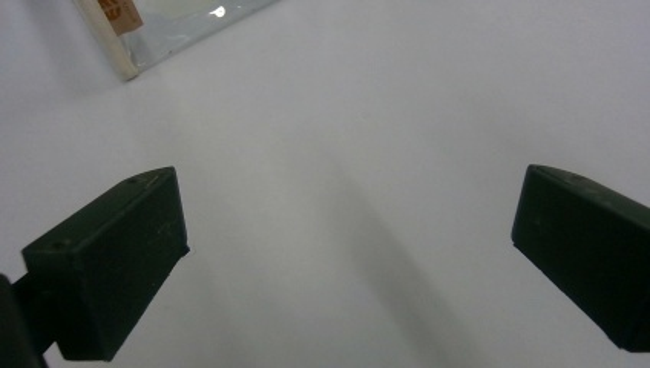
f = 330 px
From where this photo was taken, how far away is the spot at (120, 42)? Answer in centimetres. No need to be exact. 20 centimetres, roughly.
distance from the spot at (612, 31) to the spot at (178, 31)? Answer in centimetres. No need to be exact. I'd say 28 centimetres.
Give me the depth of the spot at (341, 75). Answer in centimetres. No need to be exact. About 21 centimetres from the camera.
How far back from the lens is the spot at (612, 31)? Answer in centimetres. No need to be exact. Maybe 21 centimetres.
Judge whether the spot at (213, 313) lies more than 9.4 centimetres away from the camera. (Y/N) Y
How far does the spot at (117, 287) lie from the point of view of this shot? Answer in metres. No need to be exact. It's 0.06 metres away.
